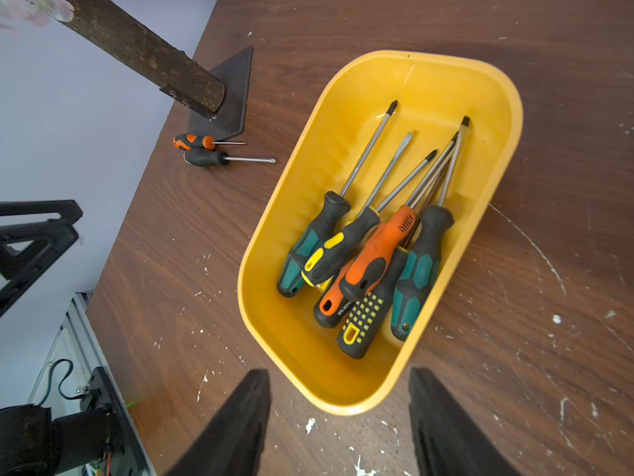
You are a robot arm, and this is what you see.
(1) Which is nearer to the camera, would you say: the yellow storage box or the orange-collared screwdriver located at [186, 141]?
Solution: The yellow storage box
(2) If you measured the yellow storage box with a tape, what would you get along its longest side?
Solution: 0.250 m
